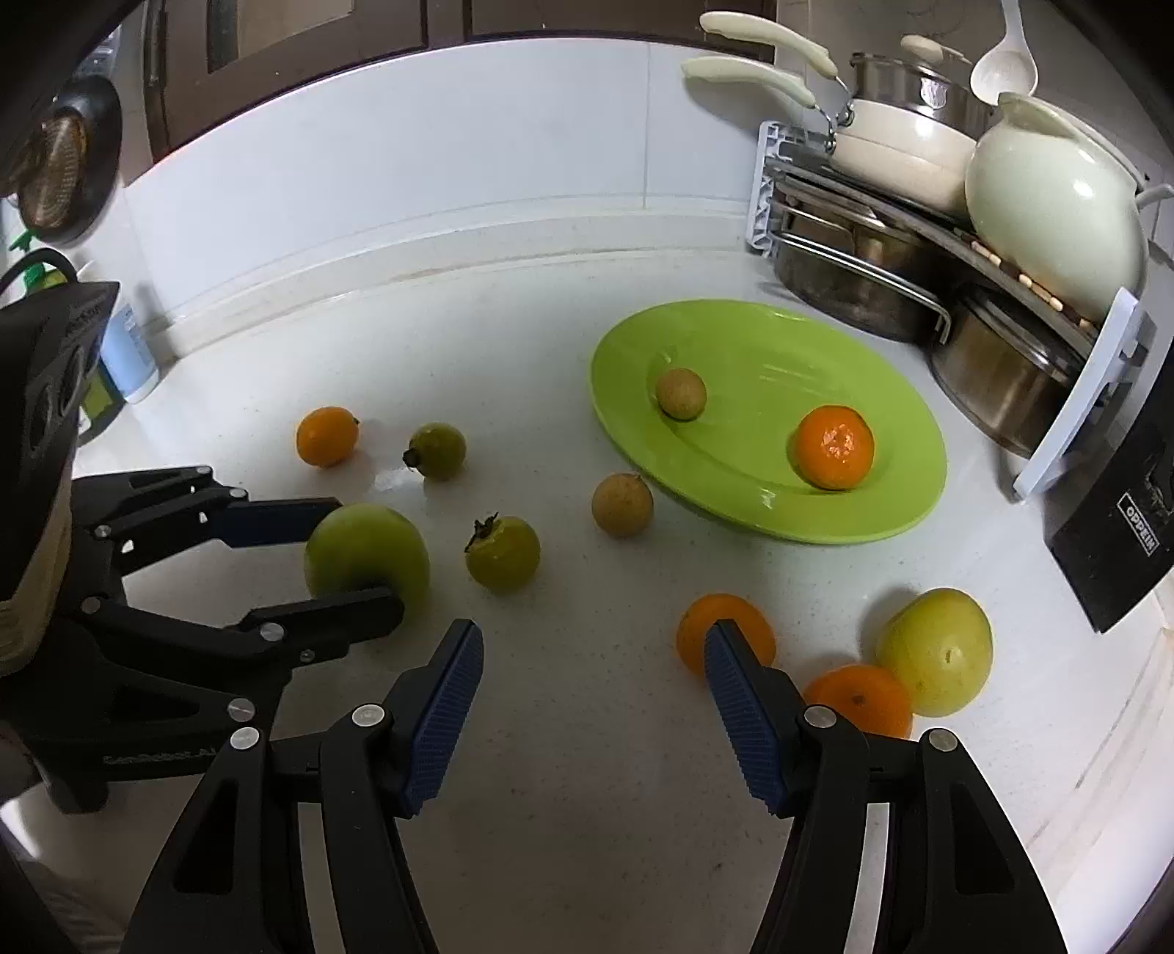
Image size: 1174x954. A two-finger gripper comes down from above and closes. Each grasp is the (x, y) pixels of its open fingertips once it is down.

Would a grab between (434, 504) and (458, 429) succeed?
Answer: Yes

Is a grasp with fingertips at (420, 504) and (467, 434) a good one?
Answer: Yes

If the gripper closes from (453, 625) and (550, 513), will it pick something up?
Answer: Yes

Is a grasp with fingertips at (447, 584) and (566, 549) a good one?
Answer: Yes

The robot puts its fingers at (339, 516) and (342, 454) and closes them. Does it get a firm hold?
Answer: No

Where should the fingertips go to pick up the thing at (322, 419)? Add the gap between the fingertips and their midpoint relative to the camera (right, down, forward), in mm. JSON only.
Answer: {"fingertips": [[287, 460], [382, 432]], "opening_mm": 64, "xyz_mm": [-149, -33, 227]}

